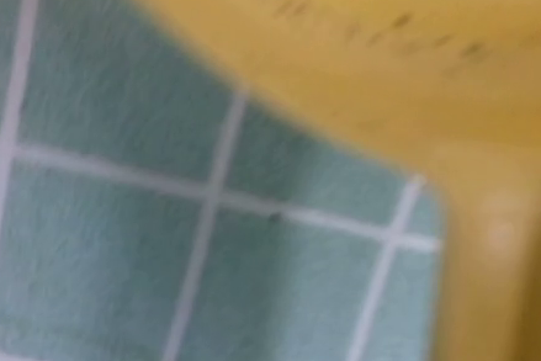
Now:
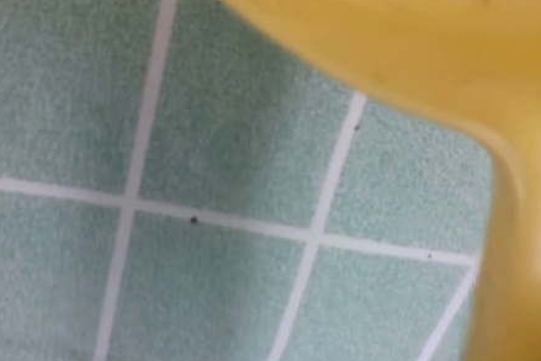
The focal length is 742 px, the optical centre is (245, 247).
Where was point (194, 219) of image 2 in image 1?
[276, 216]
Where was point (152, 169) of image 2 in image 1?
[238, 158]
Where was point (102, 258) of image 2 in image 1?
[180, 250]
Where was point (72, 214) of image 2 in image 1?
[154, 202]
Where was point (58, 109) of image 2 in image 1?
[152, 90]
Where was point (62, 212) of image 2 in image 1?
[145, 199]
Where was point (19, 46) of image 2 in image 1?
[121, 23]
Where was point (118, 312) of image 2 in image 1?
[190, 310]
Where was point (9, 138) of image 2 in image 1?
[101, 118]
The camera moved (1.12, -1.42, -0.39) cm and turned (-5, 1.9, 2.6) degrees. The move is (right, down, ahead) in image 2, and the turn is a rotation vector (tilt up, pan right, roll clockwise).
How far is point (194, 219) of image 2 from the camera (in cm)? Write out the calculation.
Match in image 1: (276, 216)
Lens distortion: small
With the camera's turn undone = (276, 216) rotated by (5, -1.9, -2.6) degrees = (249, 150)
Parallax in y = 150 − 219 = -69 px
Pixels from centre = 150 − 247 = -97 px
Depth = (focal length × move down − pixels from centre × move ahead) / parallax = (742 × (-1.42) − (-97) × (-0.39)) / (-69) = (-1053.64 − 37.83) / (-69) = -1091.47 / (-69) = 15.8 cm
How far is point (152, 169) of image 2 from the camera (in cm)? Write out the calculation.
Match in image 1: (238, 158)
Lens distortion: small
With the camera's turn undone = (238, 158) rotated by (5, -1.9, -2.6) degrees = (208, 92)
Parallax in y = 92 − 169 = -77 px
Pixels from centre = 92 − 247 = -155 px
Depth = (focal length × move down − pixels from centre × move ahead) / parallax = (742 × (-1.42) − (-155) × (-0.39)) / (-77) = (-1053.64 − 60.45) / (-77) = -1114.09 / (-77) = 14.5 cm
